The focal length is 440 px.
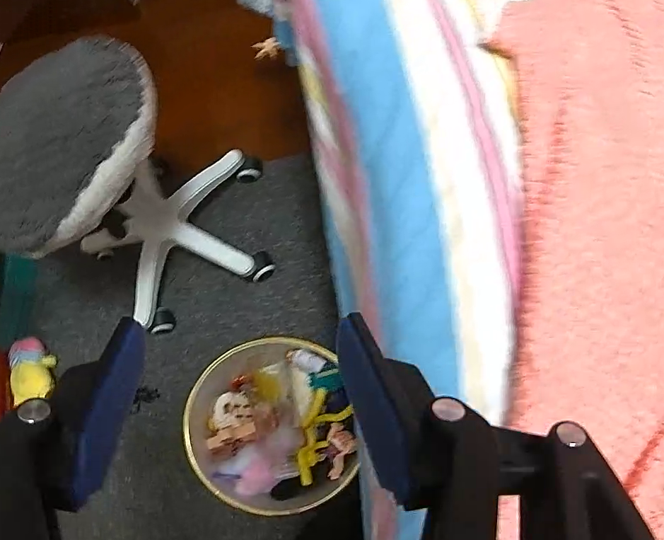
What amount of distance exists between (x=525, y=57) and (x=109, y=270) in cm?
90.4

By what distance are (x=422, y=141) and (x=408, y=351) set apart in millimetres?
137

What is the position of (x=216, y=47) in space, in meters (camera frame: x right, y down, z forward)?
(-0.293, -0.599, 1.037)

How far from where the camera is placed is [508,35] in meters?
0.267

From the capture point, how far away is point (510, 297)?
0.246m

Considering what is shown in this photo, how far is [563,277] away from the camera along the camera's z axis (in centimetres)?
22.1

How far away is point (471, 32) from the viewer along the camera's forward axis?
0.288m

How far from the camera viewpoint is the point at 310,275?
83.3cm

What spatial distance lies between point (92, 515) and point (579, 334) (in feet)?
3.229

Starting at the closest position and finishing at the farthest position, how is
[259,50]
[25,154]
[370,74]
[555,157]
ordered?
[555,157] < [370,74] < [25,154] < [259,50]

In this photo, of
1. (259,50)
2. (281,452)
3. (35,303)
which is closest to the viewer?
(281,452)

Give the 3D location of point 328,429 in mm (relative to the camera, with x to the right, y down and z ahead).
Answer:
(2, 218, 571)

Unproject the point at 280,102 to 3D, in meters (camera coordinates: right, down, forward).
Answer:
(-0.111, -0.383, 0.951)

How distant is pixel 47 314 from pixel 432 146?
97.5 cm

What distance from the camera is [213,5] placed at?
108.7 cm

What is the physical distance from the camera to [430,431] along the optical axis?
8.0 cm

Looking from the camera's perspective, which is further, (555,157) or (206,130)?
(206,130)

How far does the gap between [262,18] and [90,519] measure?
1.339 meters

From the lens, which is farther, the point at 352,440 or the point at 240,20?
the point at 240,20

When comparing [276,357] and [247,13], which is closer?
[276,357]

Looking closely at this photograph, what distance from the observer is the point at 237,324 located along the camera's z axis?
0.825 m

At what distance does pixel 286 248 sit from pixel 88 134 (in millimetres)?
473

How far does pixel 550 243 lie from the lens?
0.746 ft
